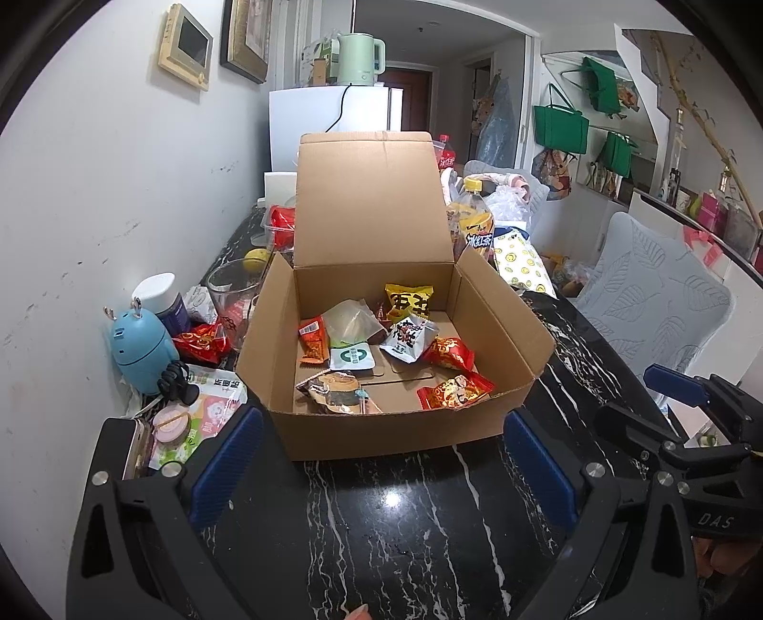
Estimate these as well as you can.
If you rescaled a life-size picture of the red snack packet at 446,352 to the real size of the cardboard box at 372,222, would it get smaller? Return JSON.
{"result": "no"}
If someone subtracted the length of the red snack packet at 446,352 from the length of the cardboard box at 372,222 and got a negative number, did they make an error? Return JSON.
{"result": "yes"}
